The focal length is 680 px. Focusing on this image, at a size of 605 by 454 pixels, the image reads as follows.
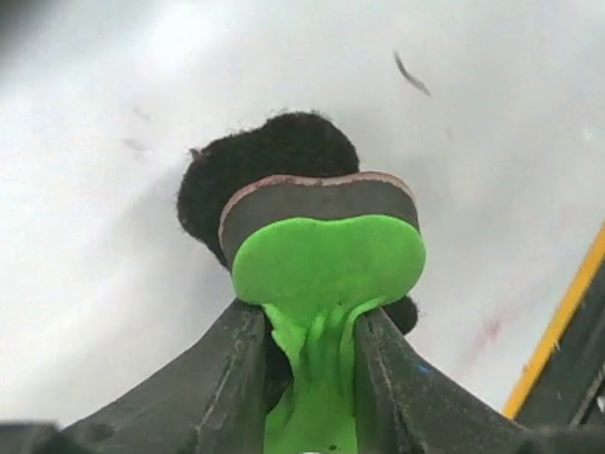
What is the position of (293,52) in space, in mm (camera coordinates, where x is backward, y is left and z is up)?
(-144, 2, 37)

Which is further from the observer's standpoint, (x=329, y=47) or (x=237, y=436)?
(x=329, y=47)

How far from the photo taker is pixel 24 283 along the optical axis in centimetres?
16.5

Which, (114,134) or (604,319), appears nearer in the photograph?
(114,134)

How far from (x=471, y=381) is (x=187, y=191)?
5.16 inches

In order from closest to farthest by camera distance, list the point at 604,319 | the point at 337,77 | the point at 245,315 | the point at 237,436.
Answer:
1. the point at 237,436
2. the point at 245,315
3. the point at 337,77
4. the point at 604,319

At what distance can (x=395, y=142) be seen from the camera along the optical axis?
165 mm

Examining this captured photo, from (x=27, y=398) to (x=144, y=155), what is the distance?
85 millimetres

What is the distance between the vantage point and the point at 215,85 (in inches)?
5.70

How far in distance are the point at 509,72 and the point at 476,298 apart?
0.258ft

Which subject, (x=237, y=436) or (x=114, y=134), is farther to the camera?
(x=114, y=134)

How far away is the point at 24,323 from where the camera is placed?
173mm

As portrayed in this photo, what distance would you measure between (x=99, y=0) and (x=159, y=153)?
0.04 metres

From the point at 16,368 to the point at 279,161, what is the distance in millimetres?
93

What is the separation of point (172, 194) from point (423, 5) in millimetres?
71

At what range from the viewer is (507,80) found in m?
0.16

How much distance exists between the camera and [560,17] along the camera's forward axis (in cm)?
15.0

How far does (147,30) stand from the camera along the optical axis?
0.440ft

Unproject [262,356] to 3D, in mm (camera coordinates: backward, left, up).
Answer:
(-127, 7, -24)

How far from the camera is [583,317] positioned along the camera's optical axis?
38.4cm

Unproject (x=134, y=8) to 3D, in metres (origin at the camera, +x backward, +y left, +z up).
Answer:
(-0.131, 0.032, 0.042)

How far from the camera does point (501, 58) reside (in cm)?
15.4

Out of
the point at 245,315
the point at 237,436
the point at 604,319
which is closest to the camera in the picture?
the point at 237,436
